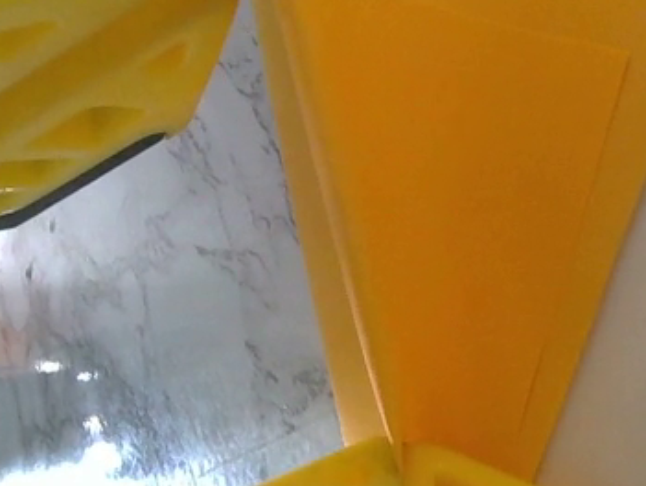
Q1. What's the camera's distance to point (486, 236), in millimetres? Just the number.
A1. 87

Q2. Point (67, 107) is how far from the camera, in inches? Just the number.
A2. 2.7

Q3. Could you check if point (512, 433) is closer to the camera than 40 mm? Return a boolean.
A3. false

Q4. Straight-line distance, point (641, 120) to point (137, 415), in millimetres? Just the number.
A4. 147

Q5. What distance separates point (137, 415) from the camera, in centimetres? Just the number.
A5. 18.5

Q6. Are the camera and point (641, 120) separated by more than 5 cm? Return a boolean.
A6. true

